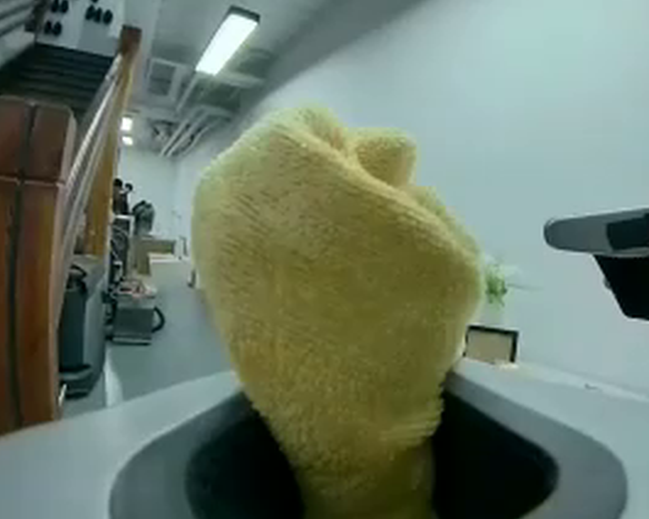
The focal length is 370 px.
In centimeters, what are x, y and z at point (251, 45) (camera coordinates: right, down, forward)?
(-68.1, -185.0, 286.0)

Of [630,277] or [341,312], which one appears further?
[630,277]

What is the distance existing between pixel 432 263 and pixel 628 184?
3.409 feet

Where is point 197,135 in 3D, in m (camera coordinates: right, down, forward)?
(-1.901, -1.760, 5.093)

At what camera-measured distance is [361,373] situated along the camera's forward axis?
7.8 cm

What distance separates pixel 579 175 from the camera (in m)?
0.881

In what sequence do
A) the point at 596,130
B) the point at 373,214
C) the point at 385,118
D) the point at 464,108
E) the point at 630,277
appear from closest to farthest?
the point at 373,214
the point at 630,277
the point at 596,130
the point at 464,108
the point at 385,118

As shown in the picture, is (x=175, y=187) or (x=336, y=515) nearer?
(x=336, y=515)

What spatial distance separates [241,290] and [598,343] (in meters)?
1.094

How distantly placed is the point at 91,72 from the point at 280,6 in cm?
224.9

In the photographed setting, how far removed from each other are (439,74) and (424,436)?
1.539 metres

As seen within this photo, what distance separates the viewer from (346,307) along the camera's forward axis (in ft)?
0.250

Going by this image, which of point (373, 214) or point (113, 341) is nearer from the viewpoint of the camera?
point (373, 214)

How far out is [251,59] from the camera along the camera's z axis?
3.078 m

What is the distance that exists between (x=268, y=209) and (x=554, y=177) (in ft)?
3.725

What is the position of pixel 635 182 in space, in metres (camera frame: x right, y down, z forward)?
(0.794, -0.165, 0.746)

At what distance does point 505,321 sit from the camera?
106.4 centimetres

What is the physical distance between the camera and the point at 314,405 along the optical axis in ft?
0.259

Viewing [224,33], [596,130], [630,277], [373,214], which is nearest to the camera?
[373,214]

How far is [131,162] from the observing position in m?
5.043

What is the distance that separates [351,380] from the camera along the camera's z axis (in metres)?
0.078

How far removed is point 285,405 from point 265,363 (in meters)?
0.010

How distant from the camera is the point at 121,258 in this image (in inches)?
136.55
